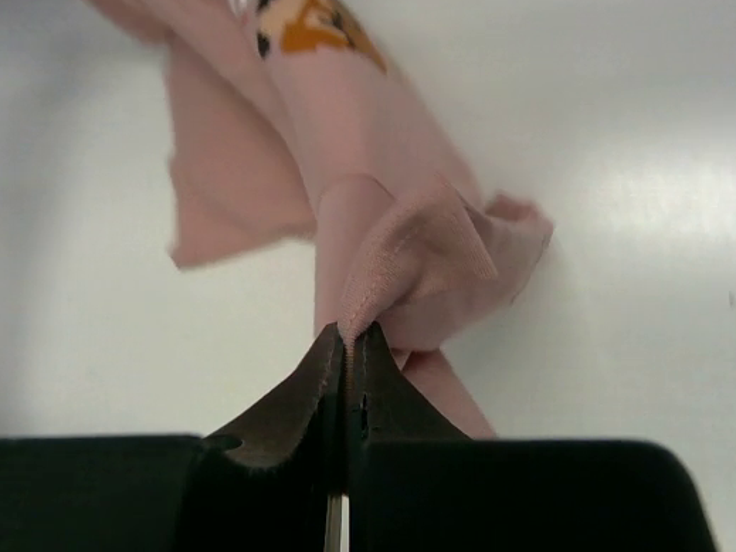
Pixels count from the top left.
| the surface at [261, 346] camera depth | 47.9 cm |
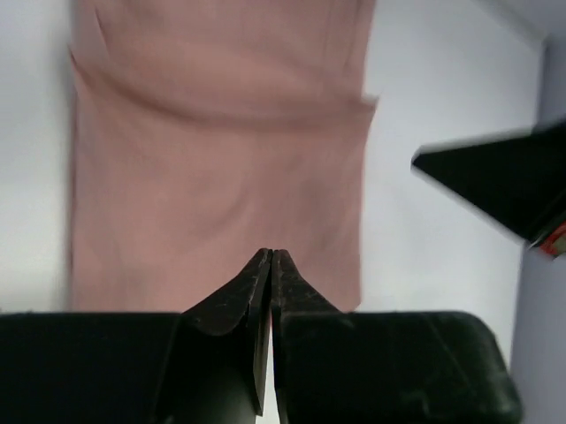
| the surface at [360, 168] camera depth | 37.5 cm |
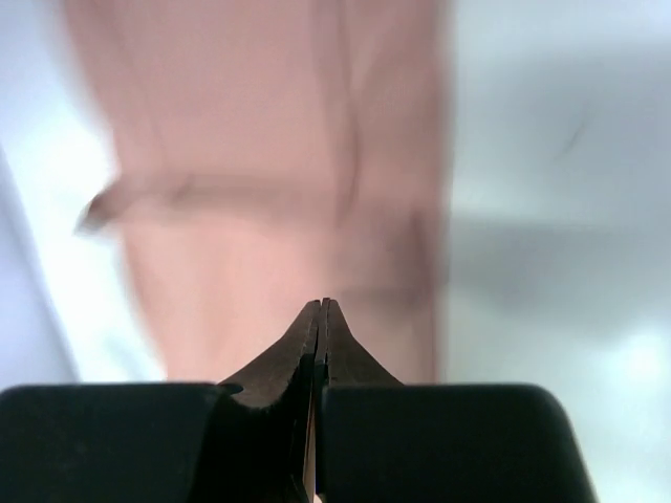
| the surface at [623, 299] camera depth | 11.4 cm |
